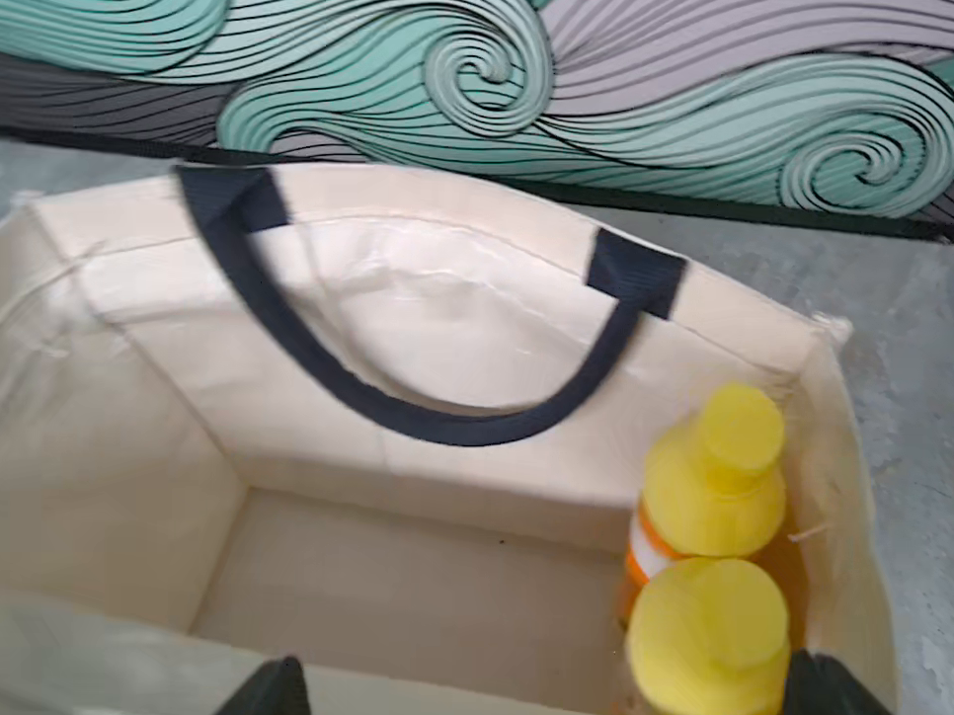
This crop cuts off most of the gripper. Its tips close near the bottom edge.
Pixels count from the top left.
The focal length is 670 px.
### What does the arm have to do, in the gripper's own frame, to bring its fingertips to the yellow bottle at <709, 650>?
right: 4.9 cm, down: 7.5 cm, forward: 6.7 cm

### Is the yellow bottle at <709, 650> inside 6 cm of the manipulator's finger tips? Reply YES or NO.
NO

